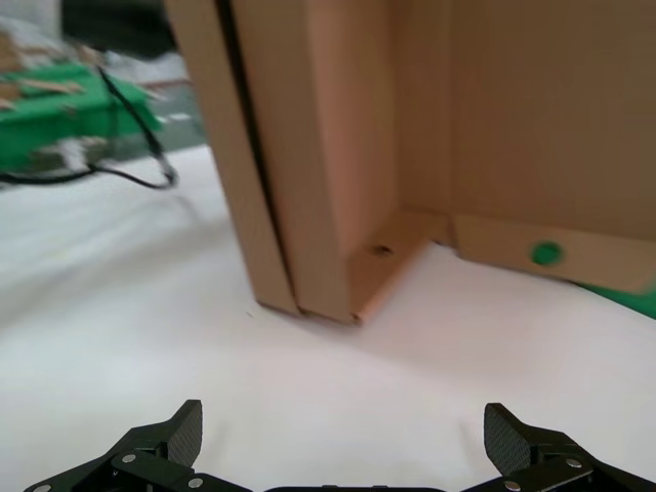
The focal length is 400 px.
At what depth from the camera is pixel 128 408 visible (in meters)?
0.239

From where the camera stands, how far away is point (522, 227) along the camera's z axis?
0.342 metres

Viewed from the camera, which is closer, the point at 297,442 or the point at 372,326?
the point at 297,442

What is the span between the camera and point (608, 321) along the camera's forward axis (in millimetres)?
258

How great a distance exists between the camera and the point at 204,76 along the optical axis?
22.8 cm

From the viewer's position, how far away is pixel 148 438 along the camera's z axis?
115 millimetres

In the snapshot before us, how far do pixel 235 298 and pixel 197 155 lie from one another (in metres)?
0.448

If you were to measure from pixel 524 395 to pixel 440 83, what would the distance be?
245 millimetres

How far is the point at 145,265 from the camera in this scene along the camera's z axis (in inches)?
15.31

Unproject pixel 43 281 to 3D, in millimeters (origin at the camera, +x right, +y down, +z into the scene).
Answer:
(-267, 31, 370)

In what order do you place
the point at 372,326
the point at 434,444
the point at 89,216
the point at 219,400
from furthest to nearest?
the point at 89,216, the point at 372,326, the point at 219,400, the point at 434,444

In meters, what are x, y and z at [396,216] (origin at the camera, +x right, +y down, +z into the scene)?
(0.065, -0.031, 0.394)

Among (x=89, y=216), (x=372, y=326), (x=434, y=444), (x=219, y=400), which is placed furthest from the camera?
(x=89, y=216)

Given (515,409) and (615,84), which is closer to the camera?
(515,409)

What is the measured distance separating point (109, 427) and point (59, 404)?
44 mm

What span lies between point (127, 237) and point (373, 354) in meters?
0.324

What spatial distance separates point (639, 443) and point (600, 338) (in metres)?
0.073

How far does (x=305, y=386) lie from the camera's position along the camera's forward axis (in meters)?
0.241

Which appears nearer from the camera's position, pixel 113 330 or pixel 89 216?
pixel 113 330

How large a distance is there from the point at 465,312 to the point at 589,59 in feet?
0.627

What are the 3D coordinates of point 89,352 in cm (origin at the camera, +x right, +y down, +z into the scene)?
(-17.3, 7.5, 28.6)

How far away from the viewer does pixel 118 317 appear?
0.319 meters

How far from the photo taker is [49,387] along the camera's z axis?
257 mm
